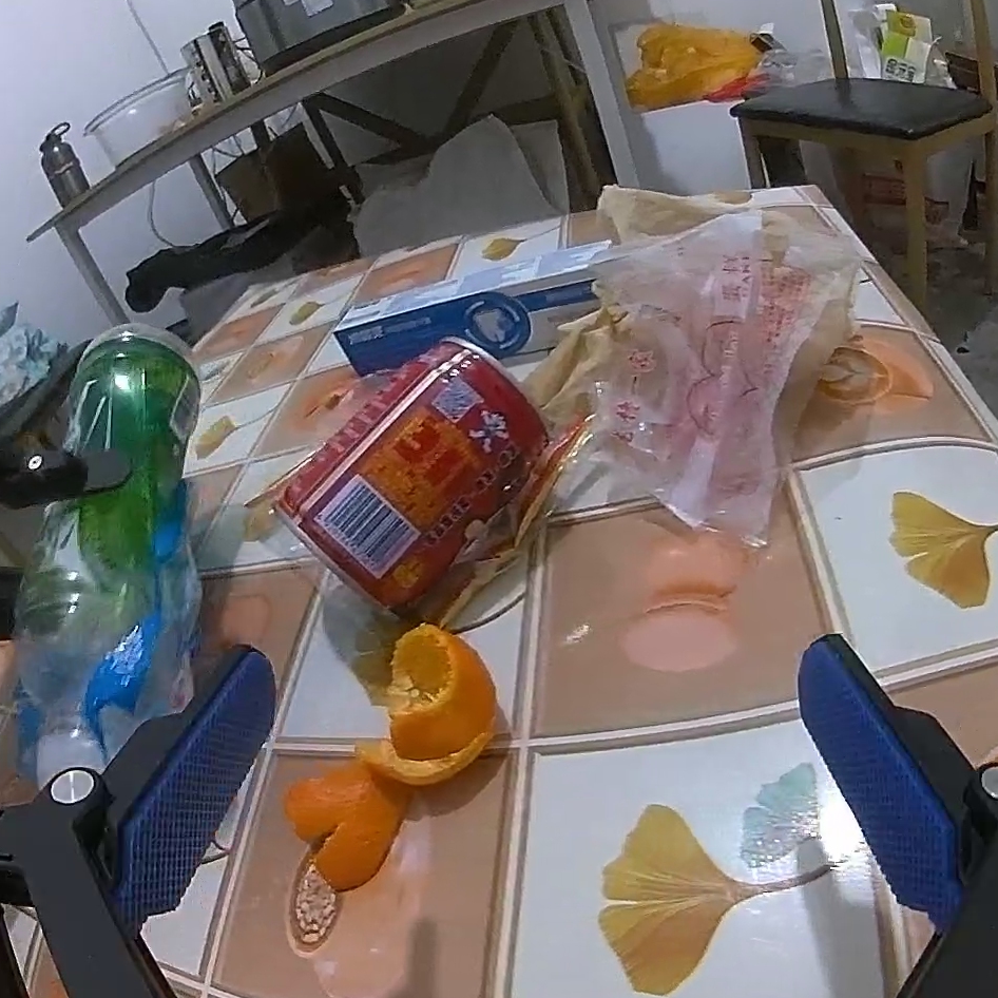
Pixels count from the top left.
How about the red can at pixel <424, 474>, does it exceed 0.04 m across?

yes

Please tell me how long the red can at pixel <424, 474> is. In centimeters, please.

about 8.7 cm

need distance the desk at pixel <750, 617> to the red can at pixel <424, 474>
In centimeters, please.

about 11.5 cm

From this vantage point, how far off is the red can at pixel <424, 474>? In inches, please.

about 8.3 in

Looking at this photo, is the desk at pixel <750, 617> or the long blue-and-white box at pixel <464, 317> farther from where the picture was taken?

the long blue-and-white box

